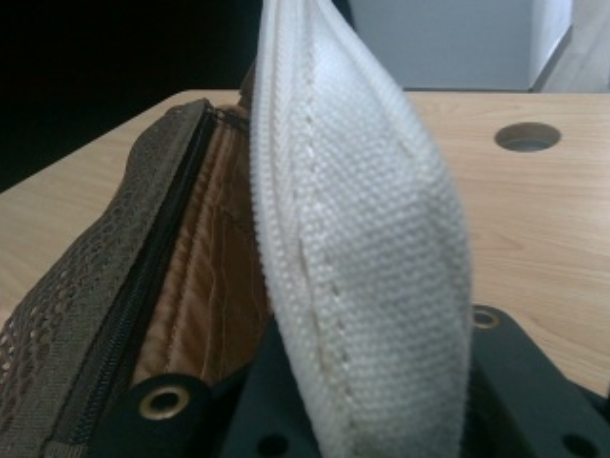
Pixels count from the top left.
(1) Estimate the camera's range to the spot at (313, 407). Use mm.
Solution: 56 mm
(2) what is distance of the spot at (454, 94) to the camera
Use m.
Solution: 0.422 m
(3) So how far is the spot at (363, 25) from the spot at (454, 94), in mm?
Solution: 1587 mm
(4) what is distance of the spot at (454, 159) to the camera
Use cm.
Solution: 32.6 cm
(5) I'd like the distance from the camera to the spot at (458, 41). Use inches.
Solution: 63.8 in
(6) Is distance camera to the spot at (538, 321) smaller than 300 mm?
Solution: yes
